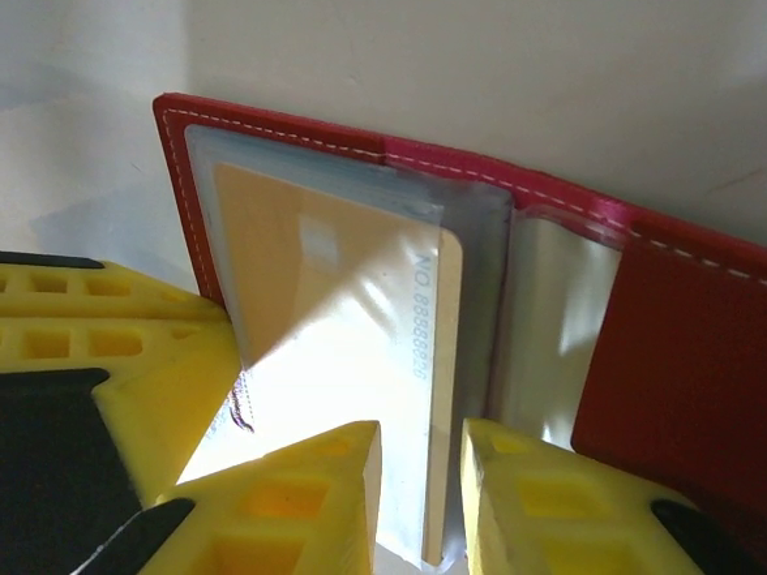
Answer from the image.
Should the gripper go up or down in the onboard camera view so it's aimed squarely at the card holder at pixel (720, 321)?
Up.
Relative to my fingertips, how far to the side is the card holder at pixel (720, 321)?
3.6 cm right.
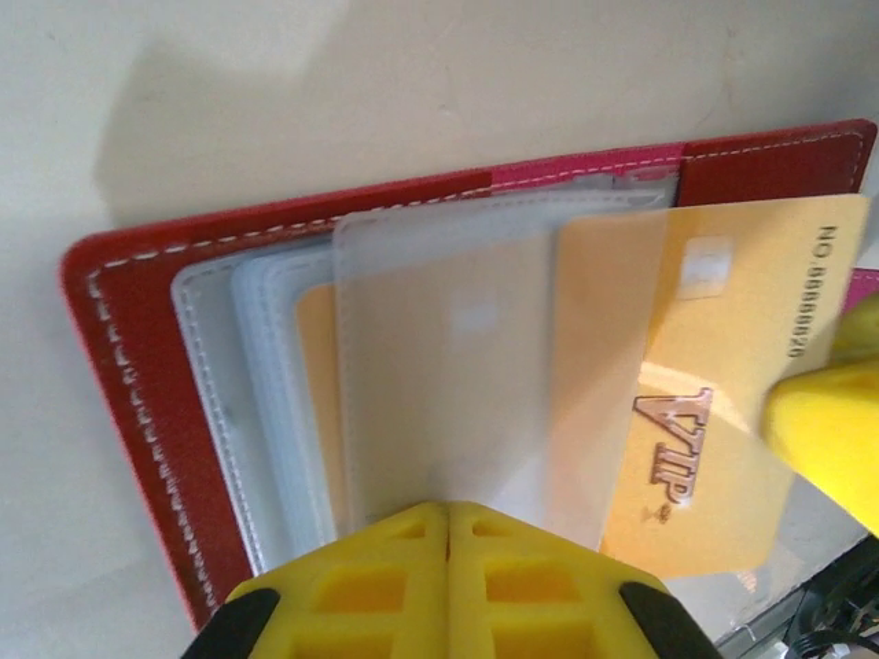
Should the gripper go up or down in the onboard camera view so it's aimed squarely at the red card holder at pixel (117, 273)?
Up.
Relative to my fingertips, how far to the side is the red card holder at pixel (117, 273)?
3.7 cm left.
